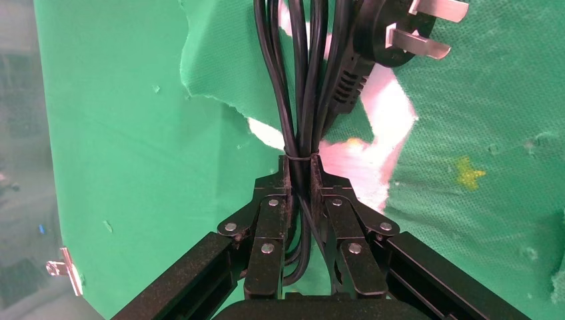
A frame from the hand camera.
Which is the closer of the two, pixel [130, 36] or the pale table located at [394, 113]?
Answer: the pale table located at [394, 113]
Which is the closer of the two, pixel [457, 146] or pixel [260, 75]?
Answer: pixel [457, 146]
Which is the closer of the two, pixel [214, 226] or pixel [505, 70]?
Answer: pixel [505, 70]
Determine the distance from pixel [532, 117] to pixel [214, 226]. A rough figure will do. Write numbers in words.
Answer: twenty-two centimetres
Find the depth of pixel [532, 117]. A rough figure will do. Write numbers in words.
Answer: thirteen centimetres
